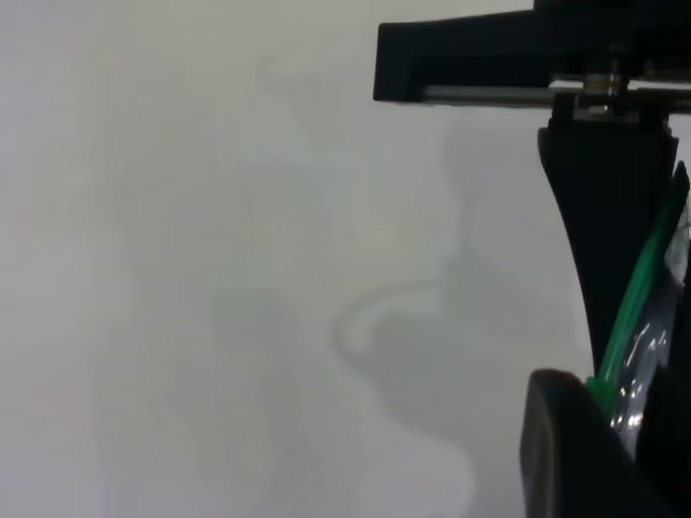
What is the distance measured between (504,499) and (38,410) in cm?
26.3

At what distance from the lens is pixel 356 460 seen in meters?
0.349

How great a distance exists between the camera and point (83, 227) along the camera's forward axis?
43.5cm

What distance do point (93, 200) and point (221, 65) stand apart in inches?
5.28

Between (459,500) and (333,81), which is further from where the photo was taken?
(333,81)

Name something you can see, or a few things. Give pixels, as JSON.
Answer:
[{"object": "green zipper", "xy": [640, 308]}]

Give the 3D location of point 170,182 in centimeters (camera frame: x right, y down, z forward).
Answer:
(-12.2, -5.6, 44.3)

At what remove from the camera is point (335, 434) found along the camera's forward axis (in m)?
0.357

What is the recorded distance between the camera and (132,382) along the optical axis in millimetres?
384

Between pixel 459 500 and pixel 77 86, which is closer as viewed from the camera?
pixel 459 500

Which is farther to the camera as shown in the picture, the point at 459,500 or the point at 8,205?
the point at 8,205

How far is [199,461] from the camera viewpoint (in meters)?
0.359

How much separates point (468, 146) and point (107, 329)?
0.254 m

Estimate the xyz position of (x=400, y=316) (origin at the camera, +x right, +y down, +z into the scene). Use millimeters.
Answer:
(27, 29, 383)

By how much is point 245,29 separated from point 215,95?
0.061 metres

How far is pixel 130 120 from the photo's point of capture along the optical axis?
471mm

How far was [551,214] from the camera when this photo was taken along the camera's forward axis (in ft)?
1.327

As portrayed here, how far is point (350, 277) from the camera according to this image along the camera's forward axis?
1.305 ft
